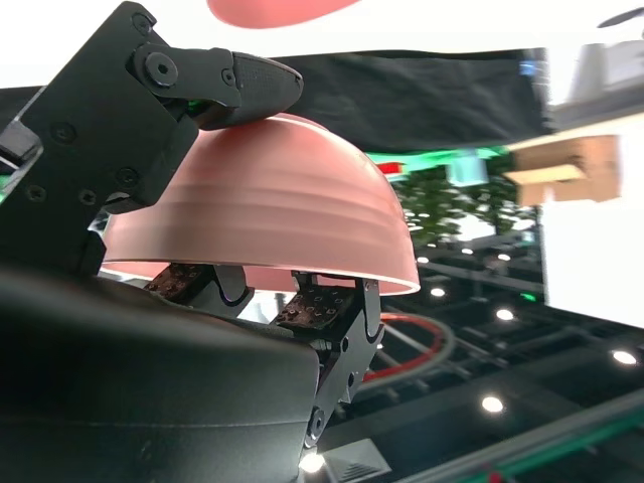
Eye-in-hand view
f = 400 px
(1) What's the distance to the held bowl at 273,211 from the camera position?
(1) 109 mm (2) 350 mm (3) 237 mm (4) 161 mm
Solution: 1
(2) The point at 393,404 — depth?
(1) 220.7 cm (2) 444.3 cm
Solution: 2
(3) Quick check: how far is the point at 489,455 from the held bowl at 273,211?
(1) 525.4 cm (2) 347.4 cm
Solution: 2
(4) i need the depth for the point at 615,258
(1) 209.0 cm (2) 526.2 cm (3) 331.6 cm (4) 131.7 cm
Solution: 1
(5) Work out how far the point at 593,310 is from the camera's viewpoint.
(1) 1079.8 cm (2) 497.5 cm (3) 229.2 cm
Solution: 3
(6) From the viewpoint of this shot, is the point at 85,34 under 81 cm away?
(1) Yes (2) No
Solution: 1
